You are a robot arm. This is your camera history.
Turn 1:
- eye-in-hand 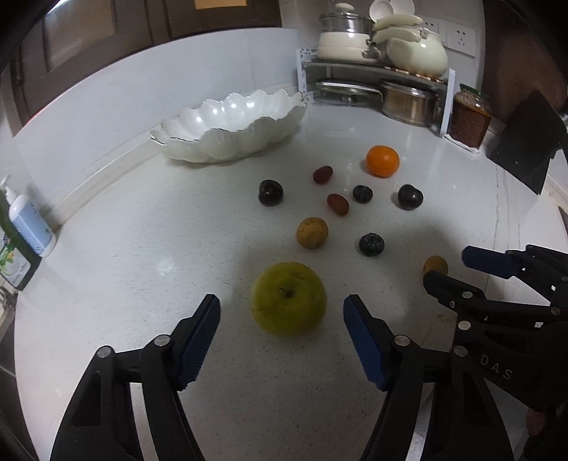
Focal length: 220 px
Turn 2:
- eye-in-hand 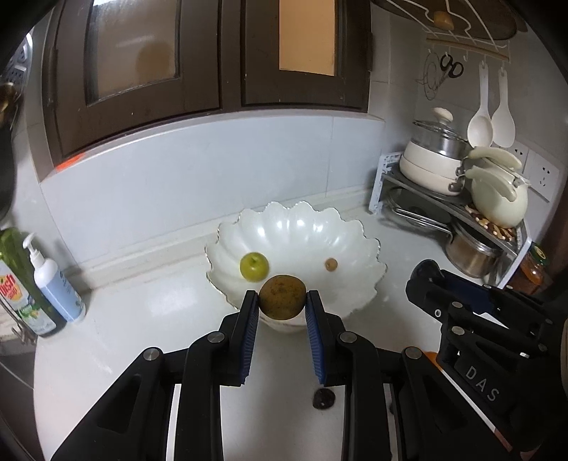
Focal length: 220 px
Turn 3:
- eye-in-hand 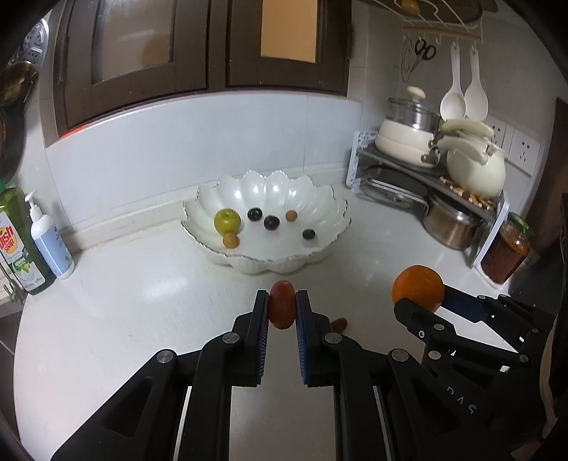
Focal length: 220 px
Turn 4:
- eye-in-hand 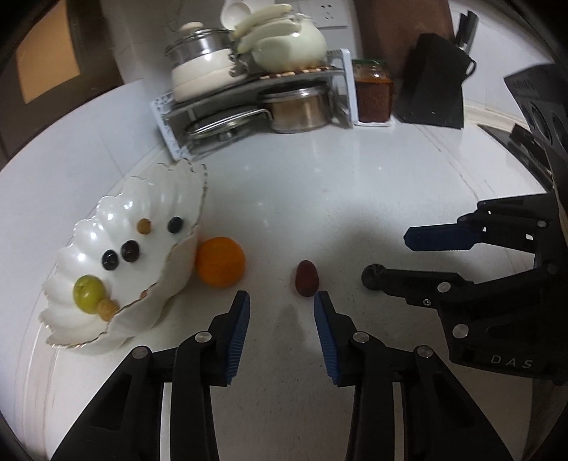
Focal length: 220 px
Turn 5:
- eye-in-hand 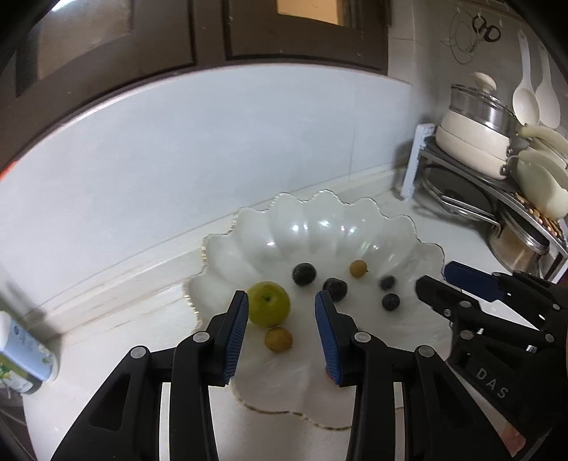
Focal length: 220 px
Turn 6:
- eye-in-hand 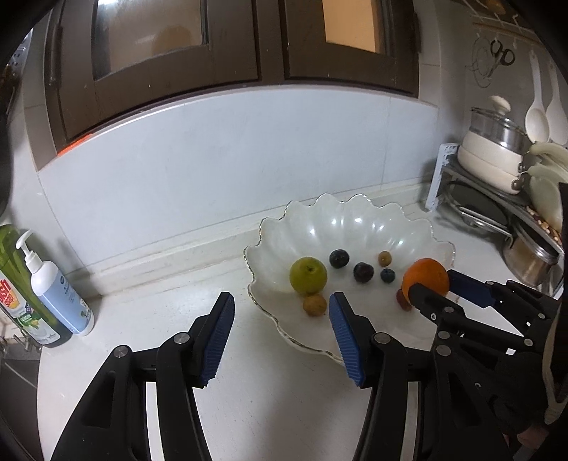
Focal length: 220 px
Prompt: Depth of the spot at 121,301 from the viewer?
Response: Approx. 0.285 m

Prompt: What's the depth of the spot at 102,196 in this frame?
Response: Approx. 0.226 m

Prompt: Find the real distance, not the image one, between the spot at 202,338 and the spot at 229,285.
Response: Approx. 0.241 m

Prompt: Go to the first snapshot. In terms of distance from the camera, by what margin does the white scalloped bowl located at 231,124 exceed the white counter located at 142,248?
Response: Approx. 0.207 m

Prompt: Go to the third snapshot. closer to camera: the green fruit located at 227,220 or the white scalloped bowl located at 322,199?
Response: The green fruit

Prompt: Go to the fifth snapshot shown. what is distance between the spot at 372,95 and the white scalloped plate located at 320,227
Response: Approx. 0.246 m

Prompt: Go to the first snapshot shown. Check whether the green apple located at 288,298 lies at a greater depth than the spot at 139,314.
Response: Nope

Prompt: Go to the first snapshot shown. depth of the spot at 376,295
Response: Approx. 0.154 m

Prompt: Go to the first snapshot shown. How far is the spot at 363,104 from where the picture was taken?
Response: Approx. 0.528 m

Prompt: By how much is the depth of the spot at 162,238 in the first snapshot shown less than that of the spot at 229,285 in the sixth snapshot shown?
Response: 0.092 m

